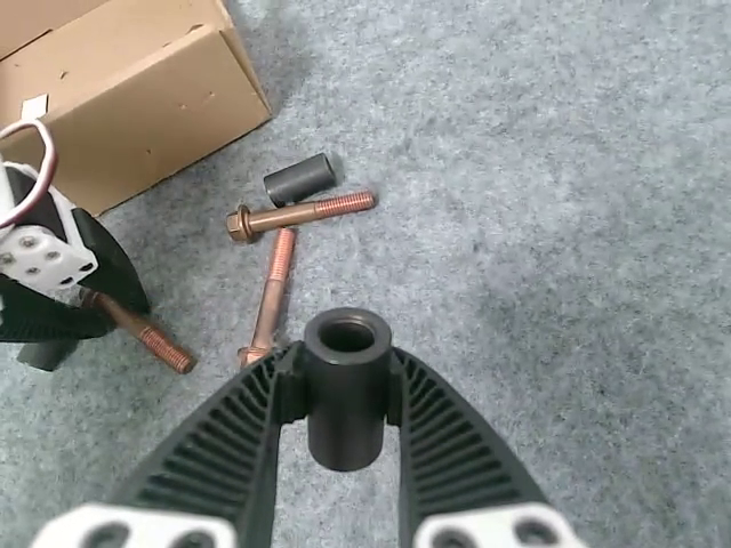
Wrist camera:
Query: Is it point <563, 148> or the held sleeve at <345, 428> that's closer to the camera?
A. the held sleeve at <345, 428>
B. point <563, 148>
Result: A
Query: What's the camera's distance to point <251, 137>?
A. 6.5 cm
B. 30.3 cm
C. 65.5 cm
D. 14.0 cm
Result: B
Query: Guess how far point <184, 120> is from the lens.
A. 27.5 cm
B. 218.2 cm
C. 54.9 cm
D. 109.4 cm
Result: A
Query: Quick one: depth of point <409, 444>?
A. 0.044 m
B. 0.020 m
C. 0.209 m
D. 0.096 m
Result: D
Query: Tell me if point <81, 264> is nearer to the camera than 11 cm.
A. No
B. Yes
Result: A
